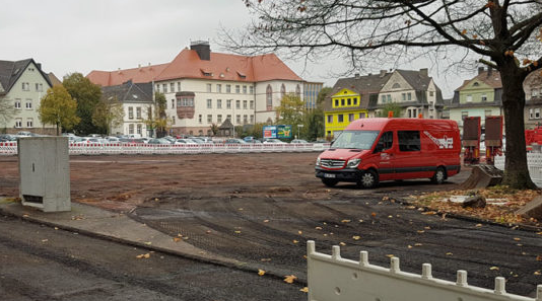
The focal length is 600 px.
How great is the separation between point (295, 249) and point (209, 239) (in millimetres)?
1715

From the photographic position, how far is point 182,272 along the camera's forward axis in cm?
809

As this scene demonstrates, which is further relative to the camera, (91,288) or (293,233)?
(293,233)

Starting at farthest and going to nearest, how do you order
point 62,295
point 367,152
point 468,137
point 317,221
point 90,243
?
point 468,137
point 367,152
point 317,221
point 90,243
point 62,295

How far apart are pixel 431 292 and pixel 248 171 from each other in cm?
2639

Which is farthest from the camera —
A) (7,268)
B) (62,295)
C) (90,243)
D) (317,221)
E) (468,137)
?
(468,137)

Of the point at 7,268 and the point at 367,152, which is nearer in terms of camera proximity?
the point at 7,268

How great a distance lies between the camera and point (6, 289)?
22.7 ft

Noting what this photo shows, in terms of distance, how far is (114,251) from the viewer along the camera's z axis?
939cm

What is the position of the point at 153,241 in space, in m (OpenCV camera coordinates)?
(-2.04, 1.59, 10.28)

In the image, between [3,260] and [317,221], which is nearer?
[3,260]

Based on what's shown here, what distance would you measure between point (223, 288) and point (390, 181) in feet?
58.0

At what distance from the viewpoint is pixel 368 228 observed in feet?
39.5

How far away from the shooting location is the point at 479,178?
1940 centimetres

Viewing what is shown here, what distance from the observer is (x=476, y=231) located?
11803 mm

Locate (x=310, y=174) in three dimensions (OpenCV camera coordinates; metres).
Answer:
(1.81, 1.15, 28.18)

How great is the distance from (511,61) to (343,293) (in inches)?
633

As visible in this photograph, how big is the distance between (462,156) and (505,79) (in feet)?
98.6

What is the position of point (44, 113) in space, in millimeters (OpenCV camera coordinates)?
(-29309, -4875, 75703)

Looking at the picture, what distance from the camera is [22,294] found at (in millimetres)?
6732

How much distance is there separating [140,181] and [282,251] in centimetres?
1386

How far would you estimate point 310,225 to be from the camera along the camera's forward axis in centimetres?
1236

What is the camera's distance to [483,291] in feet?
10.1
